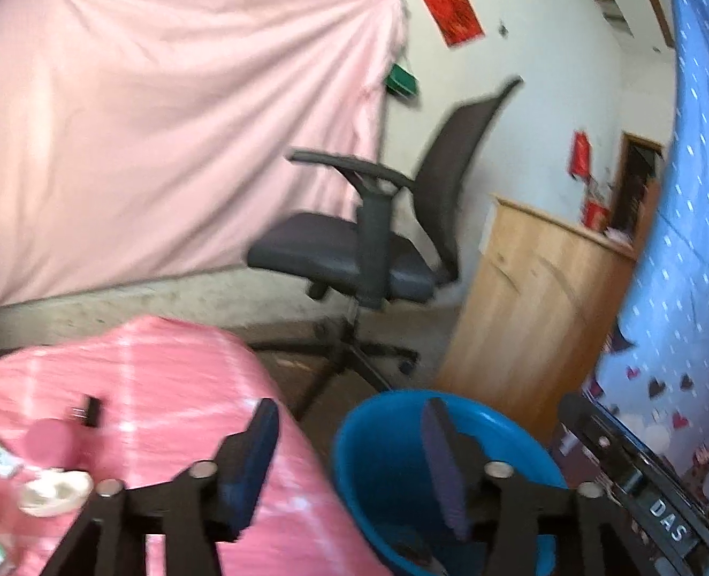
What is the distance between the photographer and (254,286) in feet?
4.081

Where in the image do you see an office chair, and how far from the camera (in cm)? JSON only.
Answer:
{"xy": [363, 240], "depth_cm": 57.0}

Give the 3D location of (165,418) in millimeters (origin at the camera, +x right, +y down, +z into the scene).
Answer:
(-146, 97, 207)

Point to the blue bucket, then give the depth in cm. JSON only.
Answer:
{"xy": [379, 475], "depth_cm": 36.9}

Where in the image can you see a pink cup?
[52,440]

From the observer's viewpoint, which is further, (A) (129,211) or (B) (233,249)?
(B) (233,249)

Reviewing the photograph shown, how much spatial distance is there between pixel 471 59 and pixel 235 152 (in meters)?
1.221

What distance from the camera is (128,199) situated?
2.704ft

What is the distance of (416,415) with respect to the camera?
1.212ft

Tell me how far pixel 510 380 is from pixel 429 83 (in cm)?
123.6

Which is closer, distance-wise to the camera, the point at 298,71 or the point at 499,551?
the point at 499,551

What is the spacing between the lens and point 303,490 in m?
0.181

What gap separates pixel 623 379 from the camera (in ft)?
0.951

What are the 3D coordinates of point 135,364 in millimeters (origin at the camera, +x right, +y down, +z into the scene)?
(-198, 64, 242)

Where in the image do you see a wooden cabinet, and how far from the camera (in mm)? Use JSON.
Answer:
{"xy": [534, 304], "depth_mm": 619}

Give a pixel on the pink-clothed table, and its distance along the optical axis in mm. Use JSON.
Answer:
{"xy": [250, 550], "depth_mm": 131}

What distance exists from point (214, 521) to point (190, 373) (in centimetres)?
23.2

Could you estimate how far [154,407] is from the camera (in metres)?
0.213

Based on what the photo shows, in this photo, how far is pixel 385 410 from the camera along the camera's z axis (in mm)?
343

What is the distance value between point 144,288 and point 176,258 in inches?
7.06

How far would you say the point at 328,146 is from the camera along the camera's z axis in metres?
1.094

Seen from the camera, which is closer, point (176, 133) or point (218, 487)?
point (218, 487)
